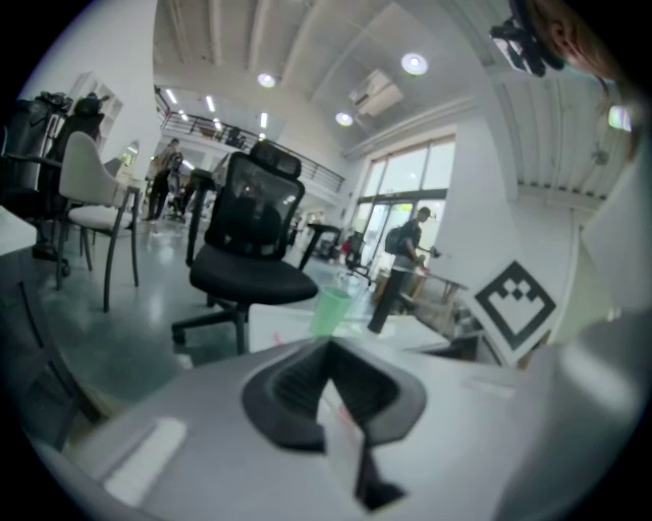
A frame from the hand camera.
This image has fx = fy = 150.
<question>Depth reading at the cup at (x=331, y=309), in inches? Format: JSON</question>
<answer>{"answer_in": 10.3}</answer>
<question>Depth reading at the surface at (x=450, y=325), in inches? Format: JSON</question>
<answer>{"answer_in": 71.4}</answer>
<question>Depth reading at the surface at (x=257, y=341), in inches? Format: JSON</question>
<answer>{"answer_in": 8.0}</answer>
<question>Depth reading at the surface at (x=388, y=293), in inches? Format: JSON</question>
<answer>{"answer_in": 14.1}</answer>
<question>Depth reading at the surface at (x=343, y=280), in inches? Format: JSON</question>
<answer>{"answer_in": 140.4}</answer>
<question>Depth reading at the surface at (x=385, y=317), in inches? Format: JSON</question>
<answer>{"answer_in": 14.3}</answer>
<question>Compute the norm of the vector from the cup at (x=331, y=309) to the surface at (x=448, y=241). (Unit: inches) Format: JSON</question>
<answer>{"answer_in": 118.5}</answer>
